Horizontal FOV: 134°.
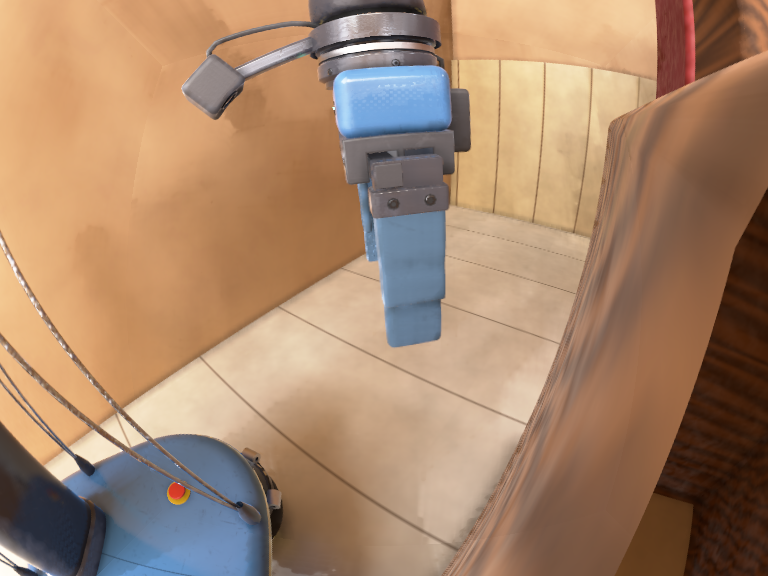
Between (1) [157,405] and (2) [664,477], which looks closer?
(2) [664,477]

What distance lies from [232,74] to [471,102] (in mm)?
2266

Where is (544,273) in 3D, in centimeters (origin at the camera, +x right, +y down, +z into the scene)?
(79.5, -7.2, 149.4)

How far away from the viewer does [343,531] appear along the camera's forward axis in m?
0.58

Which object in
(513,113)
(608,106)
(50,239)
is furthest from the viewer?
(513,113)

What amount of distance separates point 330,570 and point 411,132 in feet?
2.49

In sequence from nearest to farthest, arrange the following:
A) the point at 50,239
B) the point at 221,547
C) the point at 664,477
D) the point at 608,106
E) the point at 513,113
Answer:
the point at 221,547, the point at 664,477, the point at 50,239, the point at 608,106, the point at 513,113

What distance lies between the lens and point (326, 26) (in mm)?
115

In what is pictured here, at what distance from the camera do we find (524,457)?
0.475 feet

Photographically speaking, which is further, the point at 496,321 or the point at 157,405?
the point at 496,321

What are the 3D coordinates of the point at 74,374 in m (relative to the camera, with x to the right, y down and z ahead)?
(-0.956, 0.267, 0.667)

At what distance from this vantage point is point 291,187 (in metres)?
1.22

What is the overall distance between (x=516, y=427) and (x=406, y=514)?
0.38 meters

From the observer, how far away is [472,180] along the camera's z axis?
222.8cm

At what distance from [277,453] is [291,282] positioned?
77.6 centimetres

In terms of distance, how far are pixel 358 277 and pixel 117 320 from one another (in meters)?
1.04

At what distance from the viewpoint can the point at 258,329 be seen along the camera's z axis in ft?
3.98

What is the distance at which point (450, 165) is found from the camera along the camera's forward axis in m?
0.14

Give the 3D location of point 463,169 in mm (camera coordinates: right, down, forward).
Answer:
(577, -860, 2229)

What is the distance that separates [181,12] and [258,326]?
1.17 m

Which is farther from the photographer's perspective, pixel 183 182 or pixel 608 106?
pixel 608 106

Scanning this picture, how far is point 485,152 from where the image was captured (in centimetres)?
206.7

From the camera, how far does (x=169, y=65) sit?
2.177 ft
